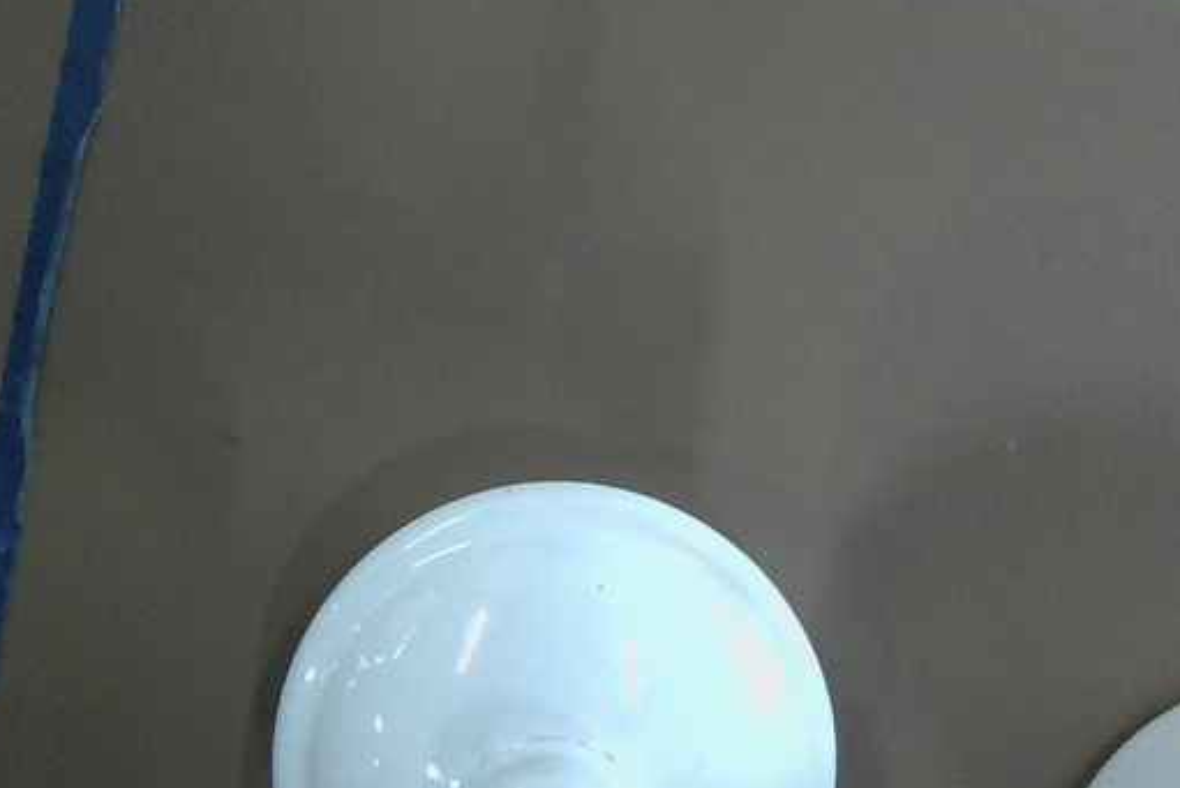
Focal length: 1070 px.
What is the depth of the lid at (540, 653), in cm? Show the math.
Actual span ≈ 9.8 cm
Endpoints: (296, 653), (811, 653)
Span in the image = 811 - 296 = 515 px
Distance from the camera = focal length · actual span / span in the image = 1070 · 9.8 / 515 = 20.4 cm
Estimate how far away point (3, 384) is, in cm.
21.3
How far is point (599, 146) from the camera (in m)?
0.217
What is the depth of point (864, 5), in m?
0.219
